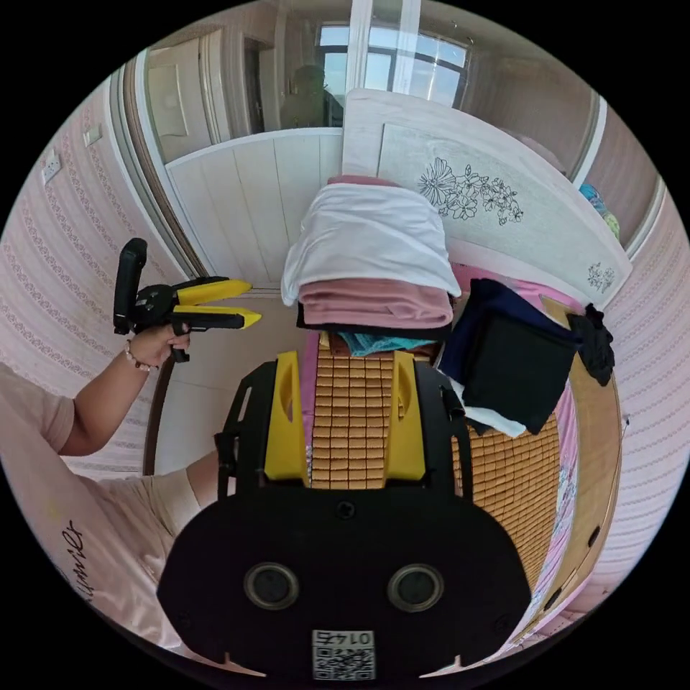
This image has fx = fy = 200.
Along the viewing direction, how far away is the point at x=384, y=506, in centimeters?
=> Around 4.4 centimeters.
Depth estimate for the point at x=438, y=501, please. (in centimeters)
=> About 4.4 centimeters from the camera.
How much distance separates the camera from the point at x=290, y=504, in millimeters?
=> Somewhere near 45 millimeters.
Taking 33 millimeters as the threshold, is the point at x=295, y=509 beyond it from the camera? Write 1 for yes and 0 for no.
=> 1
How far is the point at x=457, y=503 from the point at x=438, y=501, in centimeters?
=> Roughly 0.6 centimeters in a straight line.
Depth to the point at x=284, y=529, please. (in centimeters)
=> Around 3.9 centimeters.
